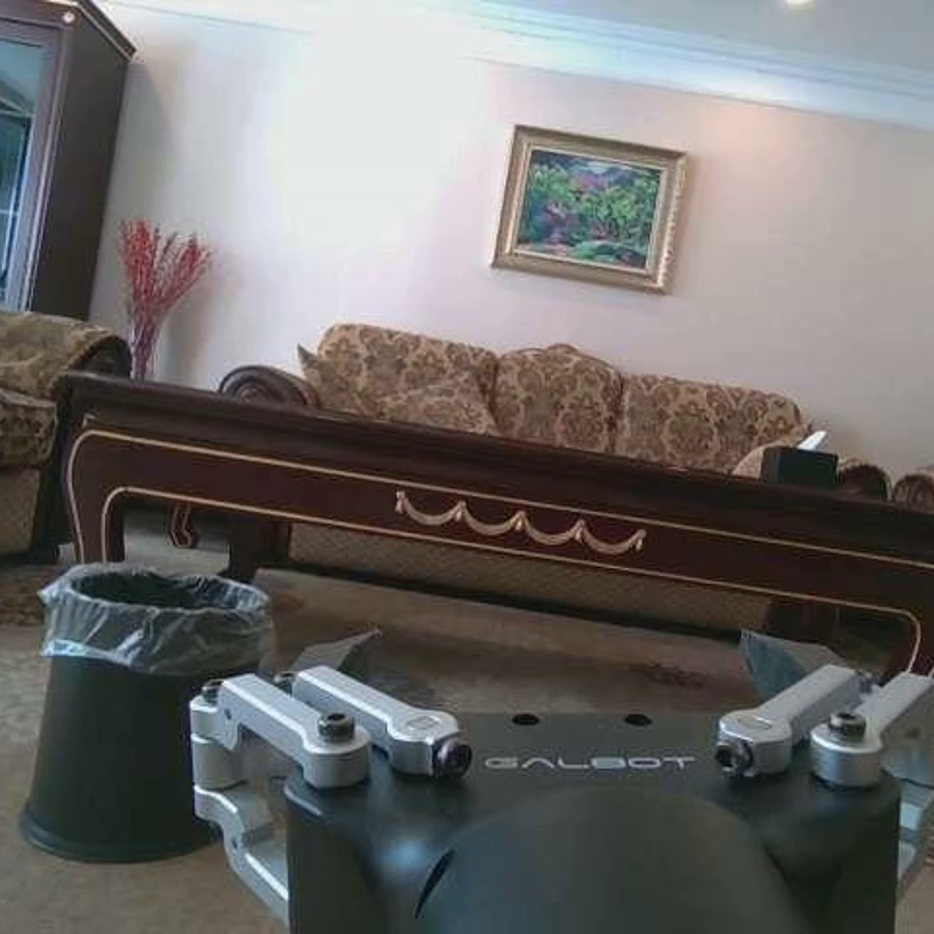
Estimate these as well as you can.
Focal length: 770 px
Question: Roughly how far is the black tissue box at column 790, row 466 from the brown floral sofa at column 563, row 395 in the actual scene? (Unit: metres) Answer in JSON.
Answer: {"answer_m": 1.673}

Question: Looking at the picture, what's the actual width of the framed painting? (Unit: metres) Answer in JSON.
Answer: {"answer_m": 0.782}

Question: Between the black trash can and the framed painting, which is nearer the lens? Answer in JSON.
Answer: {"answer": "black trash can"}

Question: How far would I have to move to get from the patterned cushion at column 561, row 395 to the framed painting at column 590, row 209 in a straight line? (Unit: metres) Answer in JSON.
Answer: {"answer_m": 0.936}

